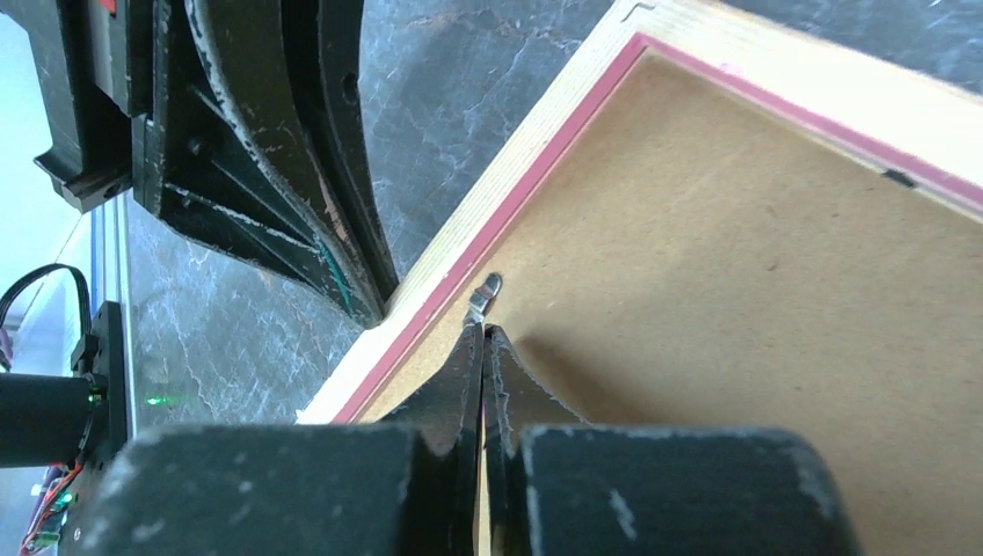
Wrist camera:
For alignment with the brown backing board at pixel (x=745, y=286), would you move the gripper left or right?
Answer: right
